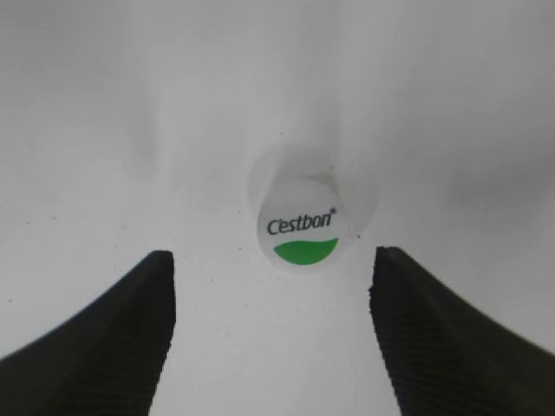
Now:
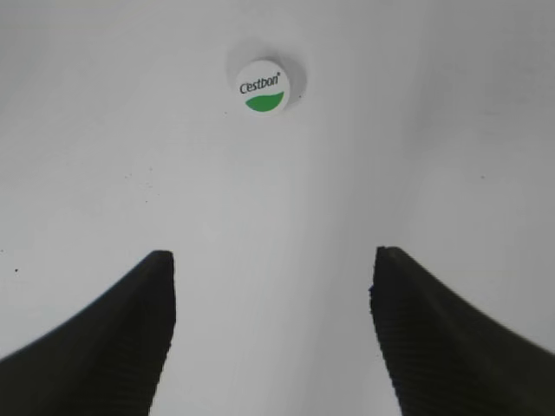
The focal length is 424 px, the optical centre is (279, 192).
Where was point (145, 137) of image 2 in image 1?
[107, 269]
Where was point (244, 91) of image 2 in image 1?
[275, 231]
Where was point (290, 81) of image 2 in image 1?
[348, 217]
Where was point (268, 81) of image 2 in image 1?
[315, 220]
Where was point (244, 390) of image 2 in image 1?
out of view
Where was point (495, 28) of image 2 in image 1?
out of view
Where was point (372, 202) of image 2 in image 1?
hidden
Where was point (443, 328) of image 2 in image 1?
on the gripper
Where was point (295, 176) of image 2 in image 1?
[335, 351]
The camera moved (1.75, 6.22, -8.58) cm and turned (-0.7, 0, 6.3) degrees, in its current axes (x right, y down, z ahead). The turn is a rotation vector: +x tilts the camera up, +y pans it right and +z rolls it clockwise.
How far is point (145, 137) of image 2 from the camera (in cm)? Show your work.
Match in image 1: (107, 269)
Lens distortion: small
Corrected for the turn = (107, 269) rotated by (0.7, 0, -6.3) degrees = (117, 282)
Shift in y = 282 - 137 = 145 px
Pixels from centre = 282 - 192 = 90 px
Depth = (focal length * move down - pixels from centre * move ahead) / shift = (424 * 6.22 - 90 * (-8.58)) / 145 = (2637.28 - (-772.2)) / 145 = 3409.48 / 145 = 23.5 cm
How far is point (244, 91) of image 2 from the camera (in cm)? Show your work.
Match in image 1: (275, 231)
Lens distortion: small
Corrected for the turn = (275, 231) rotated by (0.7, 0, -6.3) degrees = (279, 226)
Shift in y = 226 - 91 = 135 px
Pixels from centre = 226 - 192 = 34 px
Depth = (focal length * move down - pixels from centre * move ahead) / shift = (424 * 6.22 - 34 * (-8.58)) / 135 = (2637.28 - (-291.72)) / 135 = 2929 / 135 = 21.7 cm
